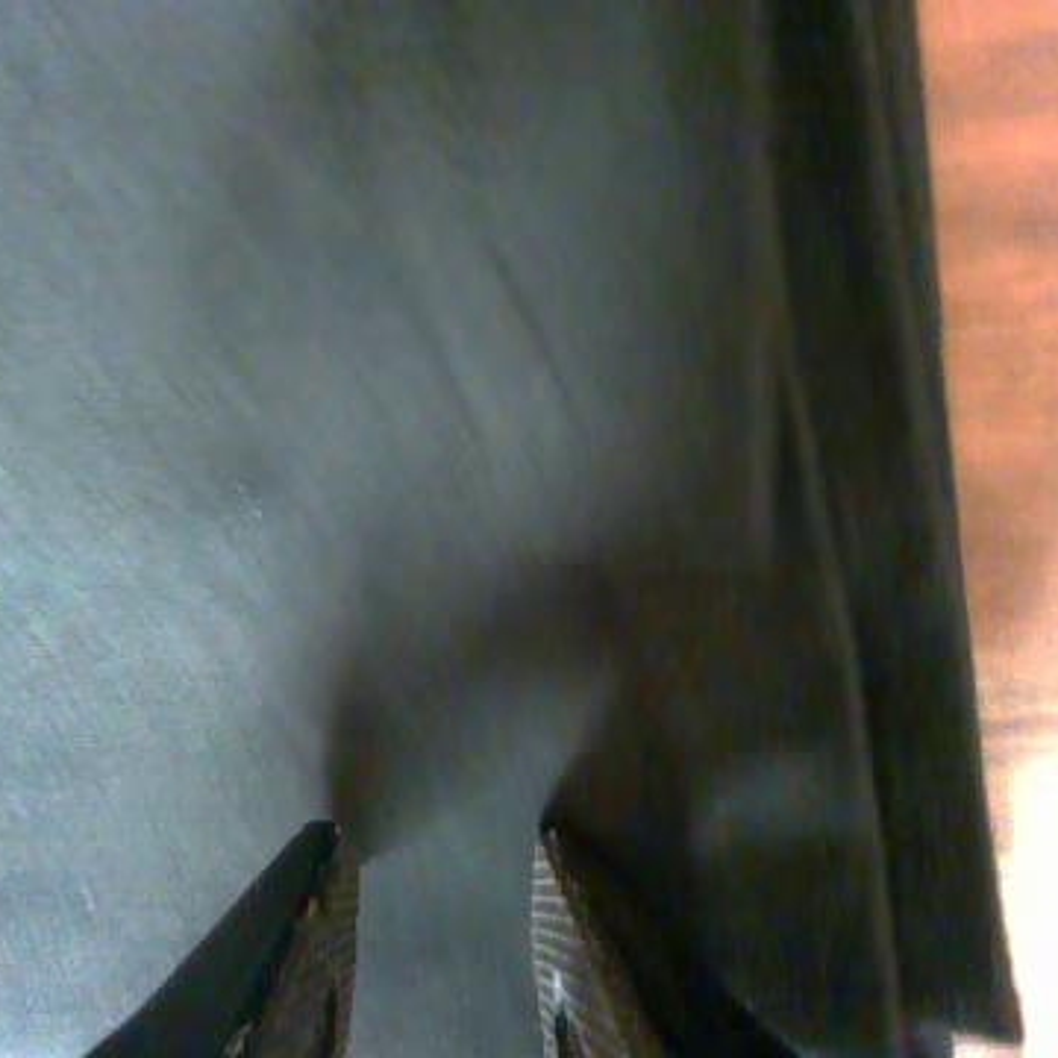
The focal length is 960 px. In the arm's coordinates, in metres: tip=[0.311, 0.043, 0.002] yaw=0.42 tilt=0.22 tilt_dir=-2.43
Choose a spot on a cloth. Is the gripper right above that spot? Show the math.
Cloth: at (230, 412)
Going straight down, the gripper lands at: (445, 852)
Error right in the picture ≈ -0.021 m
Error up in the picture ≈ 0.043 m
Picture right, in the arm's axes = (cos(yaw), sin(yaw)) = (cos(0.42), sin(0.42)) = (0.913, 0.408)
Picture up, in the arm's axes = (-sin(yaw), cos(yaw)) = (-0.408, 0.913)
Move = error right × picture right + error up × picture up = -0.021 × (0.913, 0.408) + 0.043 × (-0.408, 0.913) = (-0.037, 0.031) m
Goal = tip + move = (0.311, 0.043) + (-0.037, 0.031) = (0.274, 0.074) m
Distance to move = √((-0.037)² + 0.031²) = 0.048 m
Lined up (within 0.02 m)? 0.048 ≥ 0.02, so no
